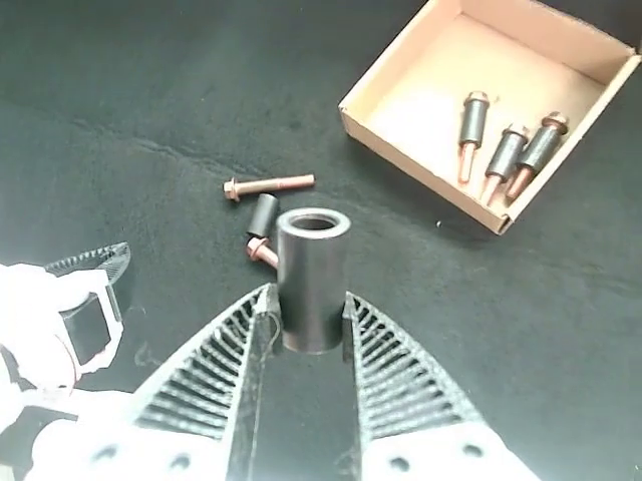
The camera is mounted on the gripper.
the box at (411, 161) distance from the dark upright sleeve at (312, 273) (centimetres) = 24.3
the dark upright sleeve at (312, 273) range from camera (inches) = 4.7
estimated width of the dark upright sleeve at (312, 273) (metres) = 0.019
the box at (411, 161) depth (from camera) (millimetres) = 342
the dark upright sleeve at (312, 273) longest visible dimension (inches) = 1.6
